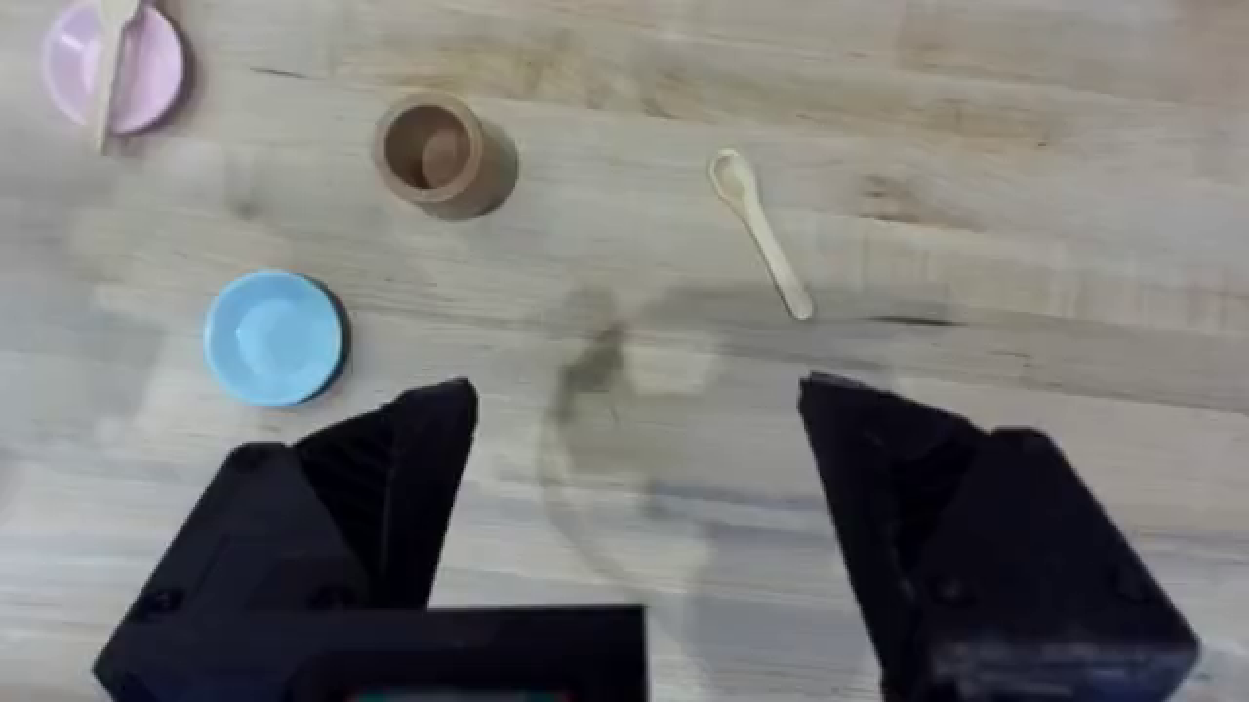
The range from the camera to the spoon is 17 in.
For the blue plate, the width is 3 in.
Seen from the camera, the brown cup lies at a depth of 16 in.
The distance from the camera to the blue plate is 16 in.
